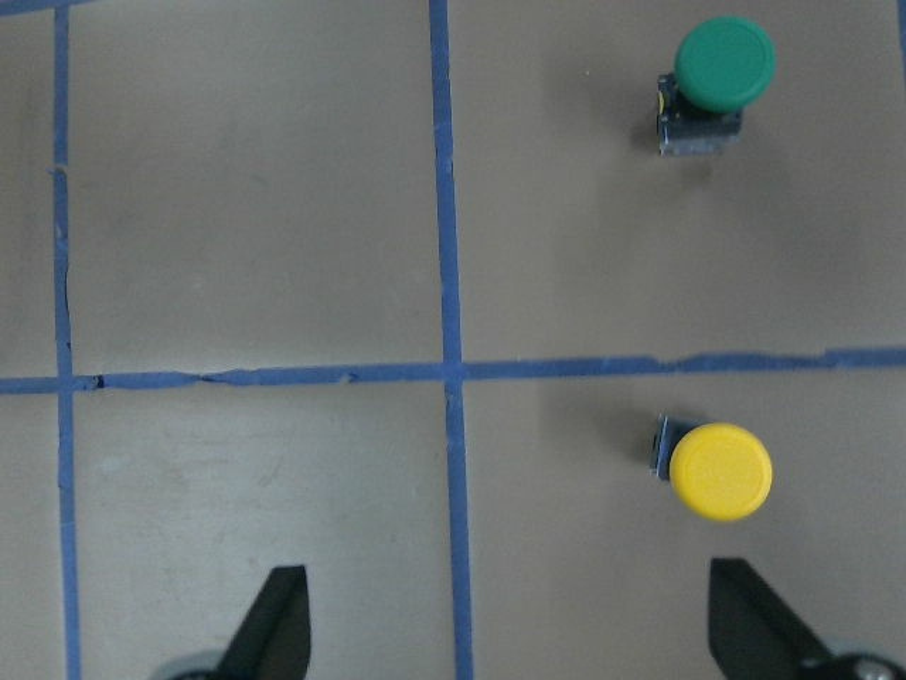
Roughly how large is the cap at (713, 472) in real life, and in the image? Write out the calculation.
Physical span ≈ 3.9 cm
Opposite edges: (670, 472), (772, 472)
Span in pixels = 772 − 670 = 102 px
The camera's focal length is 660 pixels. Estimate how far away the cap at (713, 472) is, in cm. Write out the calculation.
Depth = focal length × physical span ÷ span in pixels = 660 × 3.9 ÷ 102 = 25.2 cm
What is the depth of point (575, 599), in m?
0.34
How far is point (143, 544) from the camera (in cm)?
38.7
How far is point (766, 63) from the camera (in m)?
0.26
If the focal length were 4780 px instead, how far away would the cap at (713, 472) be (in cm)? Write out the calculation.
Depth = focal length × physical span ÷ span in pixels = 4780 × 3.9 ÷ 102 = 182.8 cm
